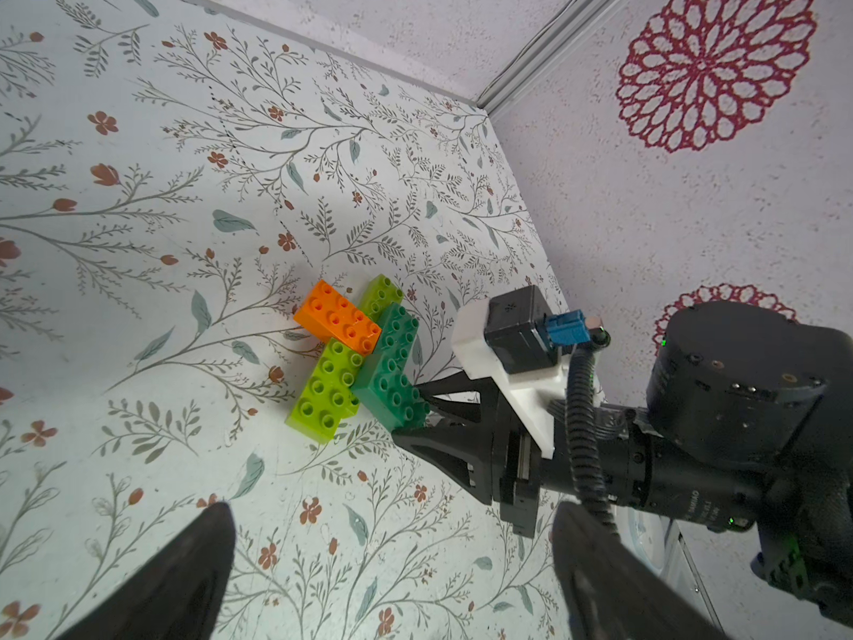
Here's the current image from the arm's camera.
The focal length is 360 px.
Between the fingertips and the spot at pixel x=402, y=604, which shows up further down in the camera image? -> The spot at pixel x=402, y=604
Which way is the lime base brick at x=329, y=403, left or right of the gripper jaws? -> Left
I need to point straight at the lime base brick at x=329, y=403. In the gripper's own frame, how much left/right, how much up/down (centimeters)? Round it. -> 5cm to the left, then 8cm down
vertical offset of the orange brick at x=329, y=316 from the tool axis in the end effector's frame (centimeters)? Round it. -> 4cm down
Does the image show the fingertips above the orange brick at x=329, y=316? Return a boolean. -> False
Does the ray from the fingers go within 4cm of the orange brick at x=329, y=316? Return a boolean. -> False
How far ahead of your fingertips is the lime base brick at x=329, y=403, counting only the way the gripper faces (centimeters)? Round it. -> 14cm
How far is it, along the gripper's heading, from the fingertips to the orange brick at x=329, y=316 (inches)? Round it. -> 7in
